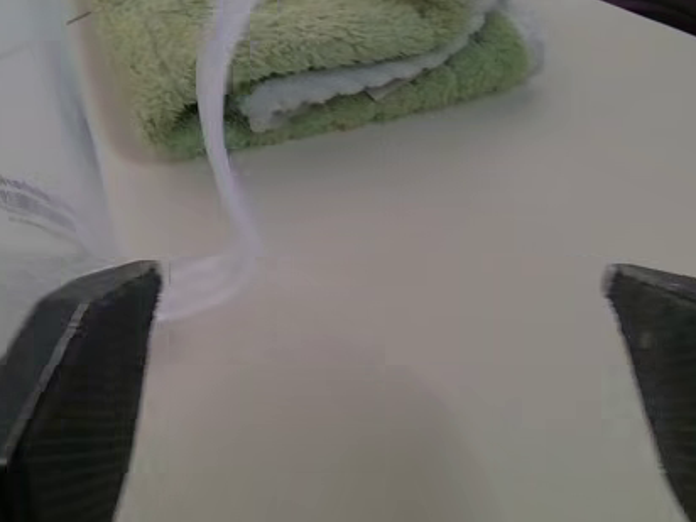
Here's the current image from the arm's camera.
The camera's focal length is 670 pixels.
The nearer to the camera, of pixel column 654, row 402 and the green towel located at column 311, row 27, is pixel column 654, row 402.
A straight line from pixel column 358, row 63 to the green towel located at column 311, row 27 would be 0.8 inches long.
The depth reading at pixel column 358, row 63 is 8.0 inches.
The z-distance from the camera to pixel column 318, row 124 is 7.7 inches.
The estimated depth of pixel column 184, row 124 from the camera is 7.3 inches.
